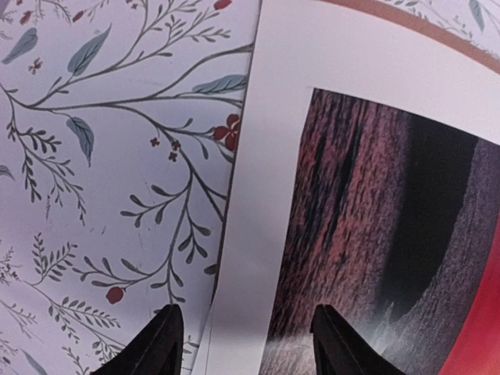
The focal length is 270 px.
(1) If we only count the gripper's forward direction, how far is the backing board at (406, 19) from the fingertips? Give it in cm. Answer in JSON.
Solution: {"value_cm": 8.0}
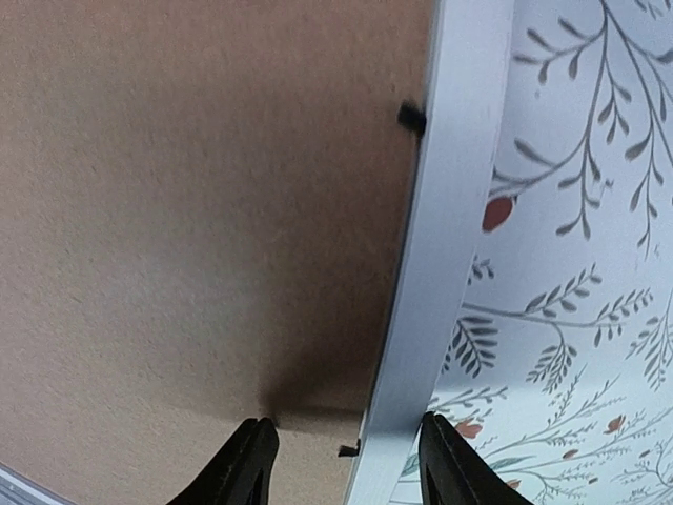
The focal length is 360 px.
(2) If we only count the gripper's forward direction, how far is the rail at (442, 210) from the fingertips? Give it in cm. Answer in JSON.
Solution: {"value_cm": 1.4}
